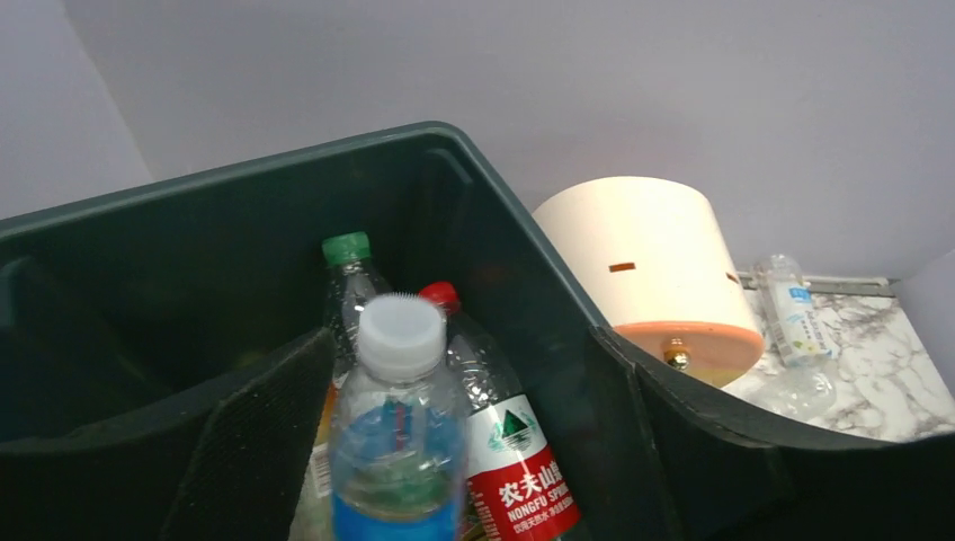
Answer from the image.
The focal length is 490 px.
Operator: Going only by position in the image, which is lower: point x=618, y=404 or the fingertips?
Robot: point x=618, y=404
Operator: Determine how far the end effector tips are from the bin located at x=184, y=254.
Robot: 223 mm
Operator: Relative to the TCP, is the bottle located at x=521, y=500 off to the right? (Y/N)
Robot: Y
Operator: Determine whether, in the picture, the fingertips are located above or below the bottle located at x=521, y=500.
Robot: above
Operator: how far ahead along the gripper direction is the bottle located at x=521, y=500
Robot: 5 mm
